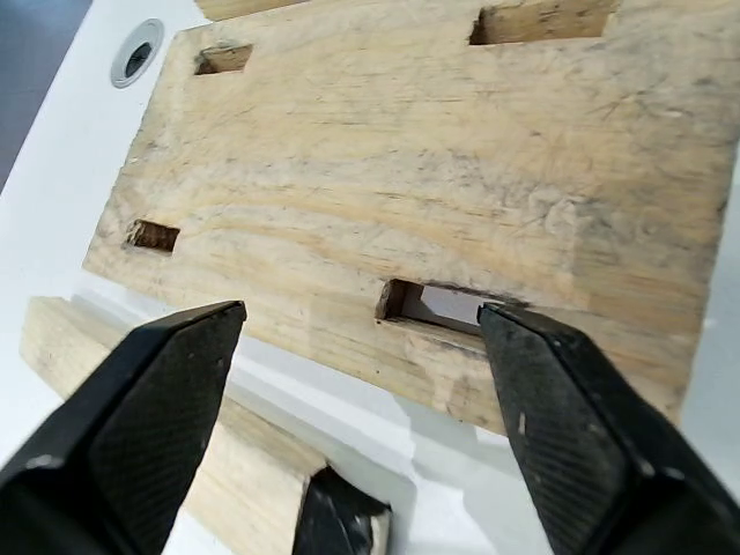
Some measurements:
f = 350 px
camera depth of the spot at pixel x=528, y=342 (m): 0.071
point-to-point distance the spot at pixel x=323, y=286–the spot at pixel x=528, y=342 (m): 0.072
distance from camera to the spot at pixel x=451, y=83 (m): 0.117
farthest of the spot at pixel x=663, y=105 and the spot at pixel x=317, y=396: spot at pixel x=317, y=396
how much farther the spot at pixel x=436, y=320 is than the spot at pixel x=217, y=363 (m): 0.027
